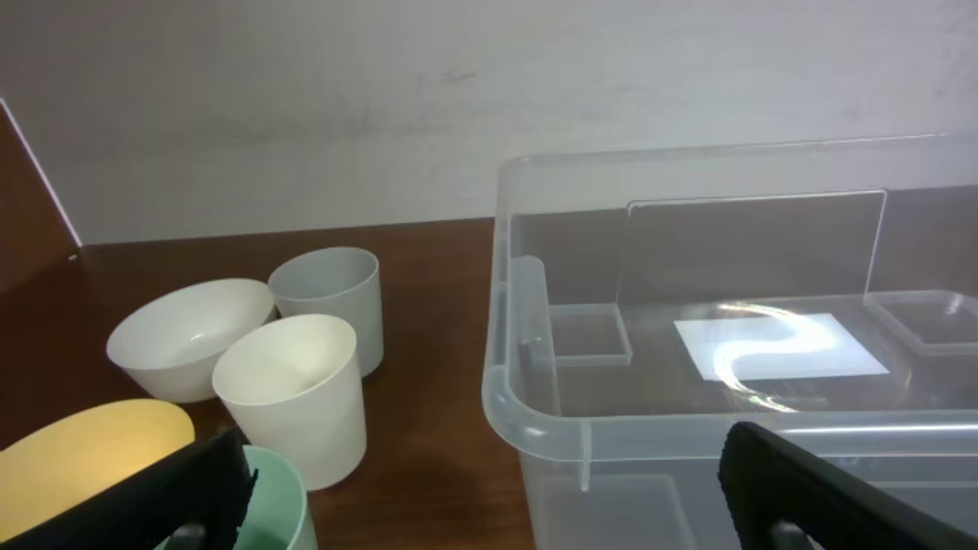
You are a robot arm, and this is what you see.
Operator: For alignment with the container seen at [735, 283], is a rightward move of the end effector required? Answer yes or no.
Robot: Yes.
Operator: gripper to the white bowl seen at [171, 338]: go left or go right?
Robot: Left.
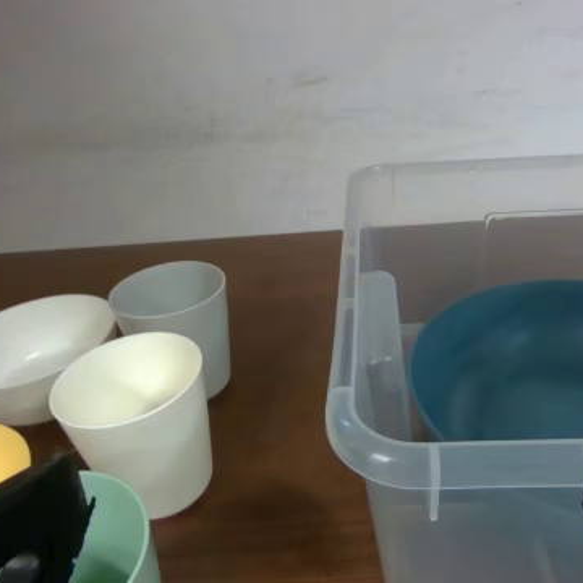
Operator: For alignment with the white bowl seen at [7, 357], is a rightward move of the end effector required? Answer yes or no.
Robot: No.
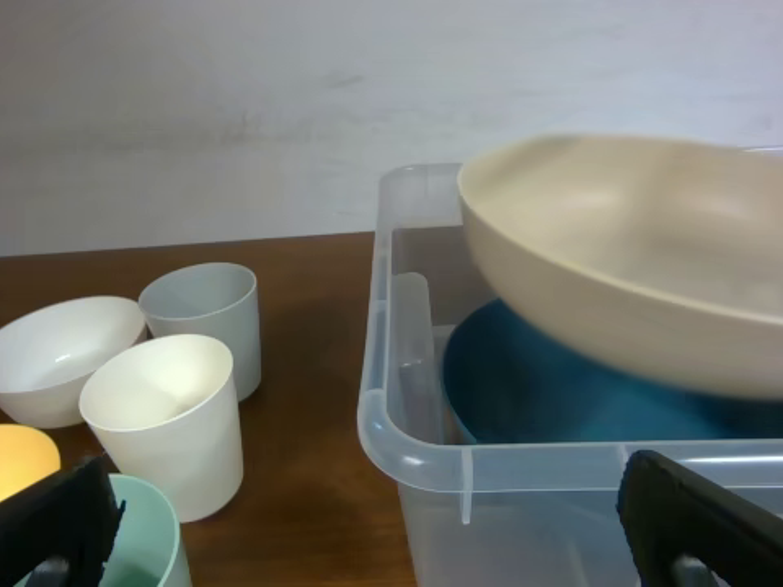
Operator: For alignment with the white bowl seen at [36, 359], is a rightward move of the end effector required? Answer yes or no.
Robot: No.
